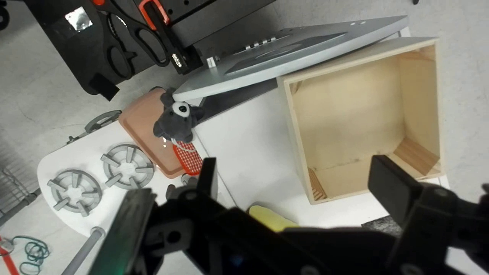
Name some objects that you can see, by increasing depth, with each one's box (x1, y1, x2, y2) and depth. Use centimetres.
gray plush toy: [153, 89, 204, 143], 29.3 cm
gray panel: [173, 16, 408, 101], 29.9 cm
wooden box: [277, 37, 443, 204], 30.4 cm
gray panel: [199, 79, 277, 124], 34.5 cm
gray panel: [172, 0, 275, 47], 39.8 cm
black scissors: [92, 0, 170, 80], 40.9 cm
gray toy stove burner: [100, 144, 154, 189], 75.7 cm
gray toy stove burner: [47, 169, 102, 217], 78.1 cm
green wire: [0, 236, 50, 275], 143.0 cm

